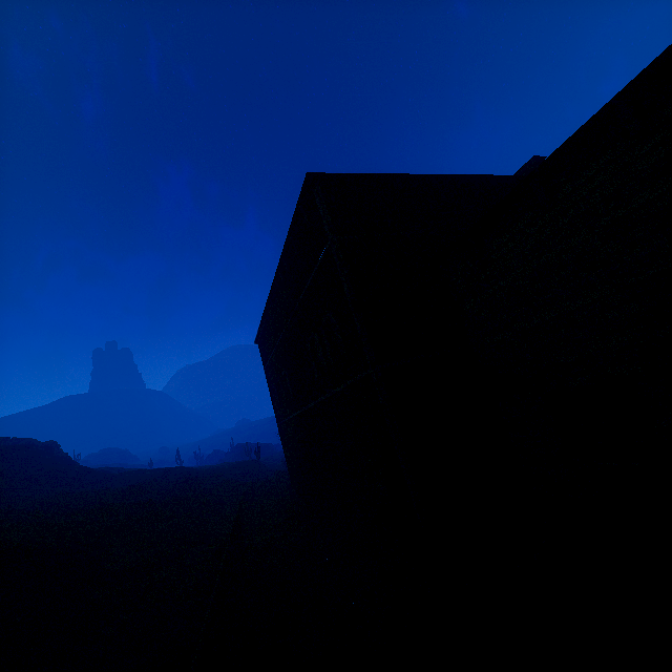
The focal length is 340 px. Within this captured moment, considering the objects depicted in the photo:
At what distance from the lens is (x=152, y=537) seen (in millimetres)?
17688

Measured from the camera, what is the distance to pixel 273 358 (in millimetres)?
20469

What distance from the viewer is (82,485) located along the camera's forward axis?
36.1 m

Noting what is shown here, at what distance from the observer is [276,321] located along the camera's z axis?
1802 centimetres

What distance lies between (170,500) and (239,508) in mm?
7614

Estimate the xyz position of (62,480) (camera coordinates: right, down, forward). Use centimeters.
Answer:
(-2936, 1550, 3606)

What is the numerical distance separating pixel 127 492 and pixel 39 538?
18.1 meters

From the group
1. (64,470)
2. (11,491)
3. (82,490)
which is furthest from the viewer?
(64,470)

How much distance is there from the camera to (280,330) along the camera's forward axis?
17469 mm

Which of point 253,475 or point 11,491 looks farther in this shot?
point 253,475

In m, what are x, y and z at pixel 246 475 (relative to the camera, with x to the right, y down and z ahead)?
(-11.68, 18.10, 43.72)

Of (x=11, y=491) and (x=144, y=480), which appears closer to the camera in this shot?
(x=11, y=491)

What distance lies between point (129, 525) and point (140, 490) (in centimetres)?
1524

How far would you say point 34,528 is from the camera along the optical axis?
1571cm

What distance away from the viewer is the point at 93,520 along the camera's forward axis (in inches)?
719

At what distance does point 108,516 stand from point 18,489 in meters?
21.8

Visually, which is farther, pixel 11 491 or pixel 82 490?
pixel 82 490

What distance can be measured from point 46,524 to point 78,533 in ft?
7.62

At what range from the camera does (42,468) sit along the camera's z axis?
38.2 meters

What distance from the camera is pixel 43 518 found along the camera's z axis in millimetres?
19031

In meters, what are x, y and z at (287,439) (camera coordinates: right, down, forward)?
(-3.04, 6.45, 20.95)

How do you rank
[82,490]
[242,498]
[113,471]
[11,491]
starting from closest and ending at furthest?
[242,498], [11,491], [82,490], [113,471]

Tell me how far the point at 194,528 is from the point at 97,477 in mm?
28806
